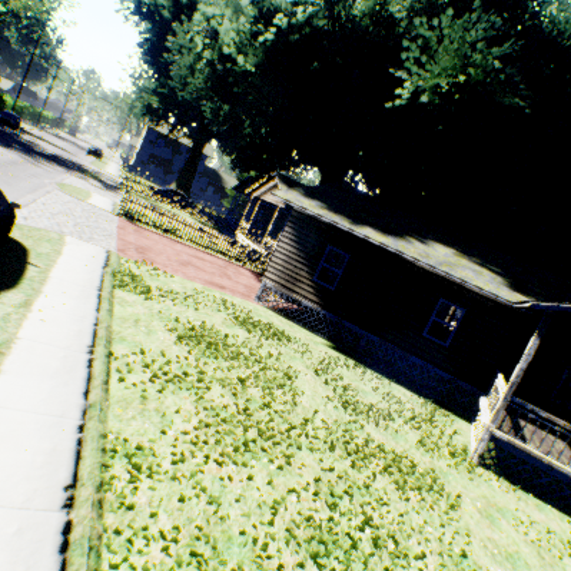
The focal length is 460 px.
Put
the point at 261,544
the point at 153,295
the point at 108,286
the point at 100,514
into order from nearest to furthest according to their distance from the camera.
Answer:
1. the point at 100,514
2. the point at 261,544
3. the point at 108,286
4. the point at 153,295

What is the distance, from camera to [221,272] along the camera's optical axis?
23.5 meters

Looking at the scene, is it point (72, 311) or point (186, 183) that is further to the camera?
point (186, 183)

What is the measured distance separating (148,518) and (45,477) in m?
1.19

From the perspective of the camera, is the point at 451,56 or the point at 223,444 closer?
the point at 223,444

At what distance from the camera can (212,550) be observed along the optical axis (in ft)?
17.1

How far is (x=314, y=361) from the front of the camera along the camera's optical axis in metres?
14.8

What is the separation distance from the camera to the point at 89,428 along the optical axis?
6391 millimetres

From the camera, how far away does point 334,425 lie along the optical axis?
1023cm

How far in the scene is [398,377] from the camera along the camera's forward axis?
17442 mm

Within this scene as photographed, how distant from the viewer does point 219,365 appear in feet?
35.8

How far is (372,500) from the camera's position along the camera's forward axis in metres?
7.67

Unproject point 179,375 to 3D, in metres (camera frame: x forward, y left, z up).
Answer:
(9.32, 2.03, -1.80)

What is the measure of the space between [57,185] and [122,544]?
2641 centimetres

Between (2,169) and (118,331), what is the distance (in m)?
19.0

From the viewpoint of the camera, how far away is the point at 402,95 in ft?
67.5

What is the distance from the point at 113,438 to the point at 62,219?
14660 millimetres

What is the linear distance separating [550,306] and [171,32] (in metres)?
51.8

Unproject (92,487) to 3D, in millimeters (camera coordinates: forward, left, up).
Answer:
(5340, 2118, -2270)

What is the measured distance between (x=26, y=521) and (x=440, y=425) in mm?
11841

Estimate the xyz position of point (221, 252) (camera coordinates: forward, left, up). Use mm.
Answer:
(28833, 3742, 1967)

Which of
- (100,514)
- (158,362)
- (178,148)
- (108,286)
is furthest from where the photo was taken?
(178,148)

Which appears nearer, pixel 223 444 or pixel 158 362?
pixel 223 444
